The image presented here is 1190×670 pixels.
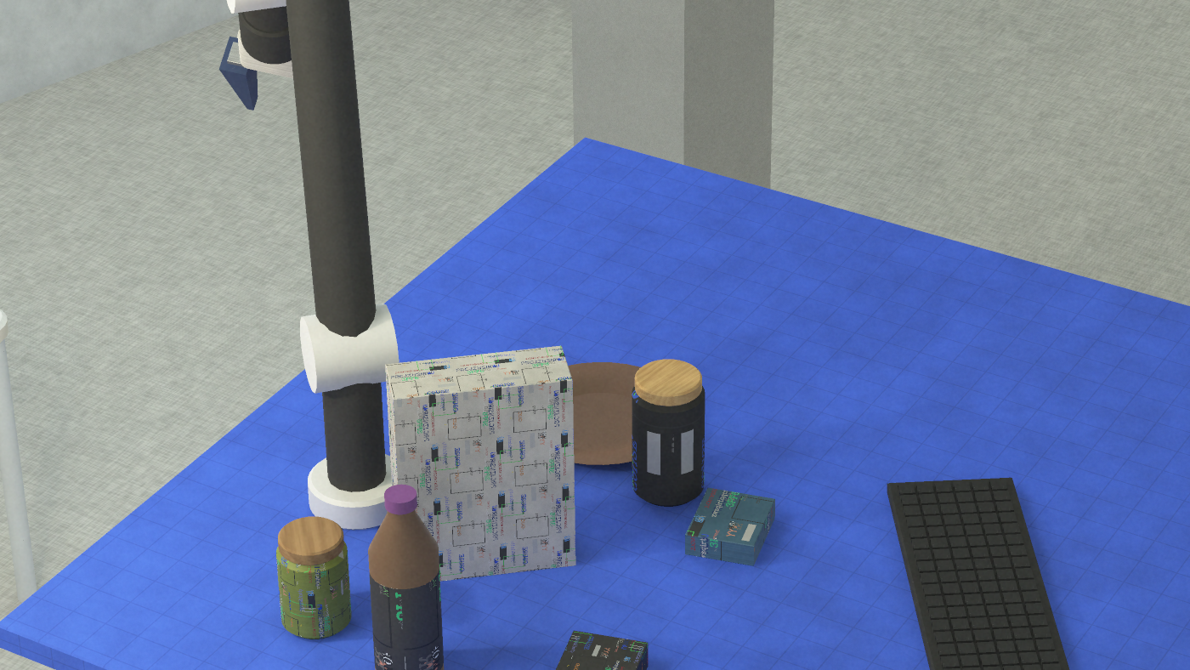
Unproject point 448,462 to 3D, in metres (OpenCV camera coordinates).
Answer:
(-0.143, 0.124, 3.138)

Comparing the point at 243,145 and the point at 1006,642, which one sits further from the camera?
the point at 243,145

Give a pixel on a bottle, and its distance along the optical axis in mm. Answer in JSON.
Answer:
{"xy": [405, 587], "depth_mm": 2993}

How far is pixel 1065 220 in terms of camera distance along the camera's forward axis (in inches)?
212.82

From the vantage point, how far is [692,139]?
4578mm

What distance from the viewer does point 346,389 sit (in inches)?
126.66

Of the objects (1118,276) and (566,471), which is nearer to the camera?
(566,471)

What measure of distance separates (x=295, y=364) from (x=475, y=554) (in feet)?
6.218

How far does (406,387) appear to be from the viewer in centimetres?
310.4

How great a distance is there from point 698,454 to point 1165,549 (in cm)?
48.0

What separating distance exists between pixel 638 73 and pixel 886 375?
1.129 metres

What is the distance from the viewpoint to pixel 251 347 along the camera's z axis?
510.0 centimetres

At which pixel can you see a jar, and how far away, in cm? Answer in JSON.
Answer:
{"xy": [668, 433], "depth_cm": 326.0}

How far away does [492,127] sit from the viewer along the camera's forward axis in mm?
5699

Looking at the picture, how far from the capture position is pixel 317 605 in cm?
310.7

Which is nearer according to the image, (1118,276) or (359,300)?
(359,300)

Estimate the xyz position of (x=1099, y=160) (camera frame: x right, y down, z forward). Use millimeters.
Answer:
(872, -302, 5577)

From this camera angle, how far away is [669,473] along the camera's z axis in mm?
3287

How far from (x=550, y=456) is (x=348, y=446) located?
0.228 metres
